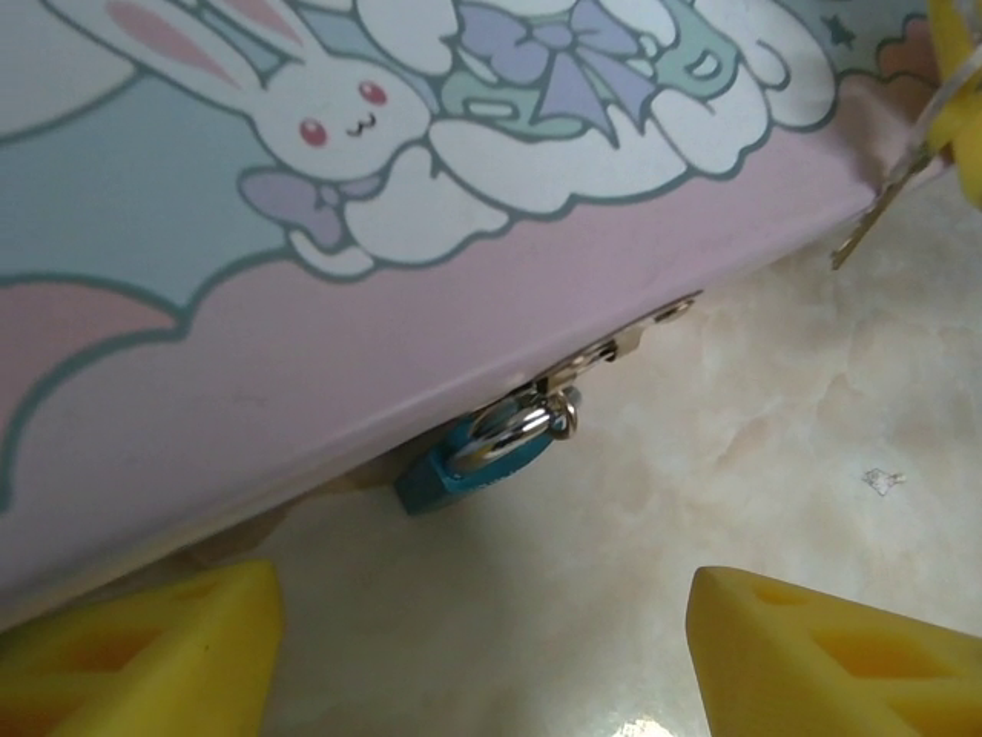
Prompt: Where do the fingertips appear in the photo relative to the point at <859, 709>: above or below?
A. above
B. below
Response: A. above

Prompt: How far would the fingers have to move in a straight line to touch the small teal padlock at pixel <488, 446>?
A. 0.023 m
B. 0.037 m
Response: A. 0.023 m

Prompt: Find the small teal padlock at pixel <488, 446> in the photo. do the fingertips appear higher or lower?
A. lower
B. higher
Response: A. lower

